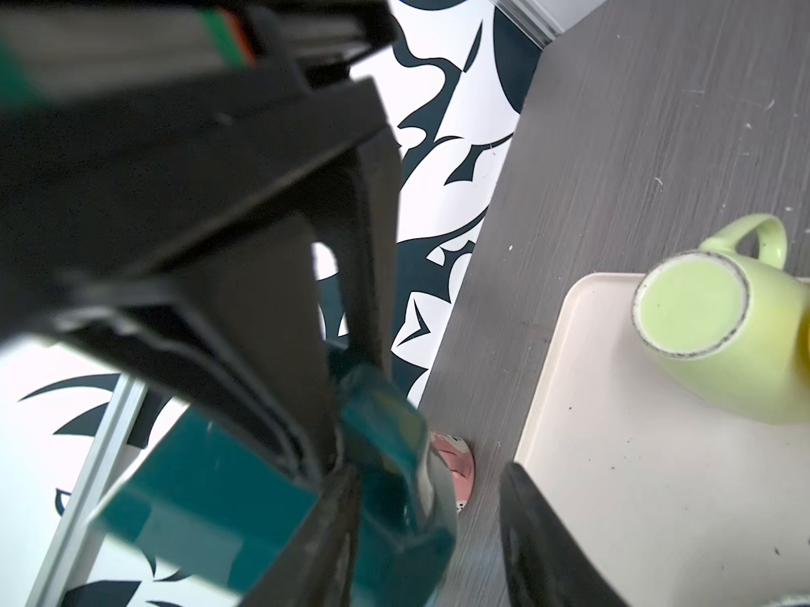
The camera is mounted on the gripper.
the tray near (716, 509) from gripper fingertips - 0.24 meters
left-right and up-down from the gripper's centerline to the light green mug - right by 0.15 meters, then up by 0.00 meters
depth reading for the light green mug - 0.17 meters
